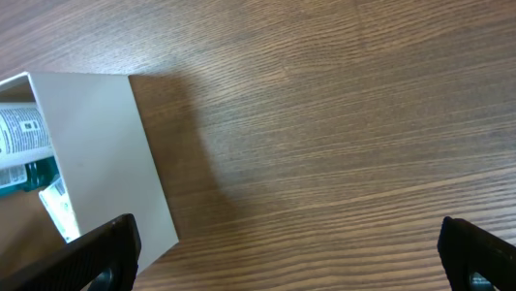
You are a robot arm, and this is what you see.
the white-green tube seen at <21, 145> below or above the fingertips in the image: above
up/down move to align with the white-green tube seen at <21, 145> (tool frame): 2.2 in down
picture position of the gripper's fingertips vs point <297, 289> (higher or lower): higher
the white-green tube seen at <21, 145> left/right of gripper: left
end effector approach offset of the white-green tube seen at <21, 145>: 5.7 in
